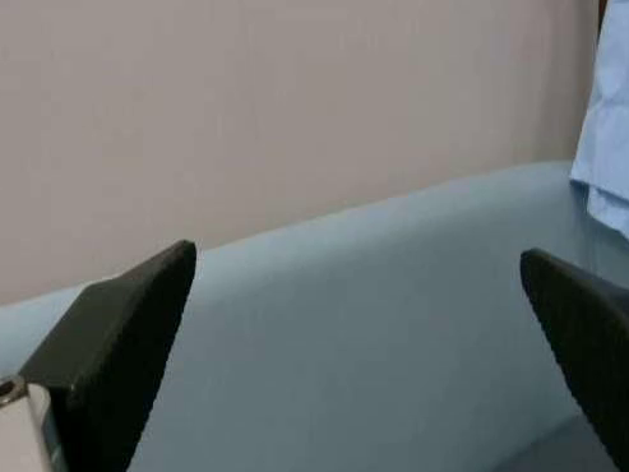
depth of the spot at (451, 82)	79.2 cm
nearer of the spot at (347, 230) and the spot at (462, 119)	The spot at (347, 230)
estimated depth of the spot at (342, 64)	69.4 cm
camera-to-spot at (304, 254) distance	55.2 cm
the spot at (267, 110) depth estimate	64.7 cm
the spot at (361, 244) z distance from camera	58.1 cm
